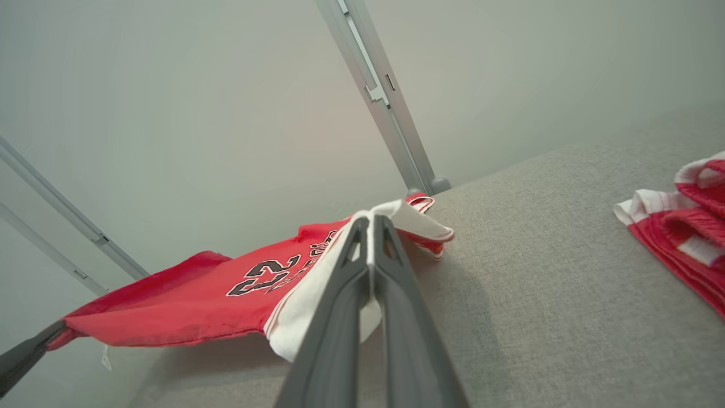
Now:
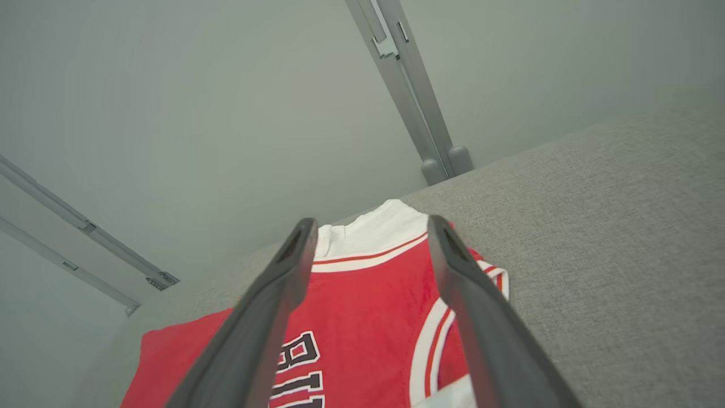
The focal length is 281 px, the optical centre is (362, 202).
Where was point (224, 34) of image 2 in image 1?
[243, 78]
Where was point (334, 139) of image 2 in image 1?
[331, 168]
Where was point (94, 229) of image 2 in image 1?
[106, 242]
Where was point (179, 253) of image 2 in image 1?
hidden
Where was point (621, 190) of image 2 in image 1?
[534, 202]
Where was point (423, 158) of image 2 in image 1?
[409, 187]
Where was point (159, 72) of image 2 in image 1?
[186, 106]
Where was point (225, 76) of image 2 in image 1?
[242, 112]
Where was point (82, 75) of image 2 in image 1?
[120, 104]
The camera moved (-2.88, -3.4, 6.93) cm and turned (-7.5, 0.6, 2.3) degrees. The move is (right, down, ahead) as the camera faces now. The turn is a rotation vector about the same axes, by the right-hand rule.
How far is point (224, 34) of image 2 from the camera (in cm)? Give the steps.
In image 1: (243, 78)
Lens distortion: small
Corrected for the turn = (243, 78) rotated by (7.5, -0.6, -2.3) degrees = (225, 36)
Shift in y = 36 − 34 = 2 px, too small to triangulate
Depth ≈ 49.1 cm
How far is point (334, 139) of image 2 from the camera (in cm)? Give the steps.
In image 1: (331, 168)
Lens distortion: small
Corrected for the turn = (331, 168) rotated by (7.5, -0.6, -2.3) degrees = (325, 131)
Shift in x = 325 − 334 = -9 px, too small to triangulate
Depth ≈ 60.0 cm
